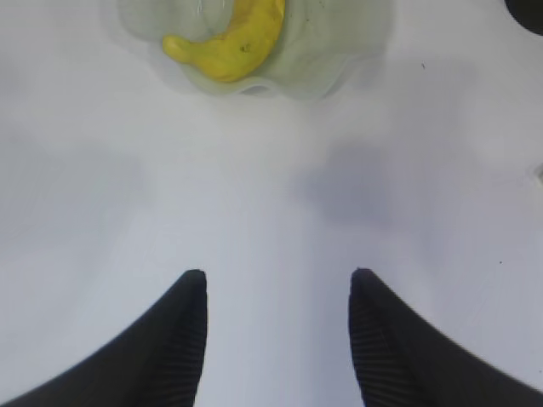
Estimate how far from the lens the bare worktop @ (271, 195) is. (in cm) 33.5 centimetres
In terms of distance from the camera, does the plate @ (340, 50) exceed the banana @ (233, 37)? yes
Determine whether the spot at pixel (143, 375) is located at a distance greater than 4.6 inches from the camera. no
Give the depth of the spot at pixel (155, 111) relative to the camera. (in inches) 13.4 inches
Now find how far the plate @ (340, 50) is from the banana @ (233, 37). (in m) 0.107 metres
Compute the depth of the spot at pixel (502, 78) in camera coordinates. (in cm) 37.4 centimetres
